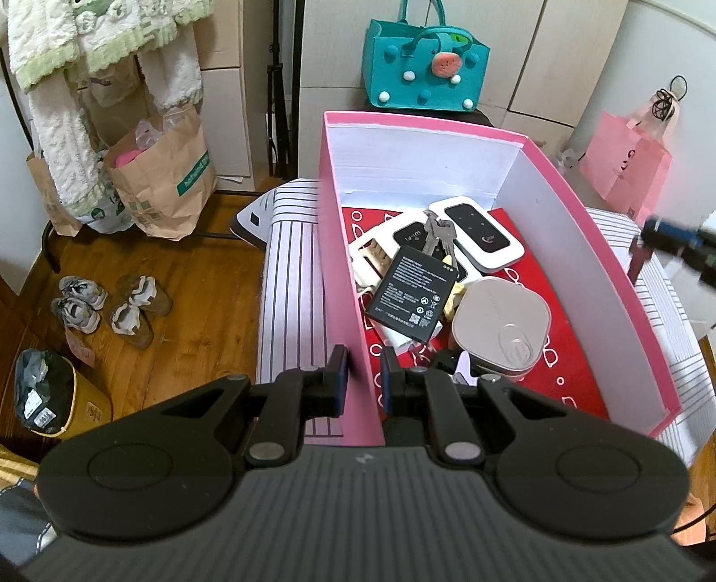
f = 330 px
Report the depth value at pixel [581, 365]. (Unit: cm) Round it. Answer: 22 cm.
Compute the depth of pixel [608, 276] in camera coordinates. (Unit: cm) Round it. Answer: 21 cm.
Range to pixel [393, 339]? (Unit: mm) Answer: 229 mm.
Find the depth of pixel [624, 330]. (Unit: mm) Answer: 189 mm.
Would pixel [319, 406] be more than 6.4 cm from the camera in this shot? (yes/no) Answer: Yes.
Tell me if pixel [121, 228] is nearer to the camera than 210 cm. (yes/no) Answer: Yes.
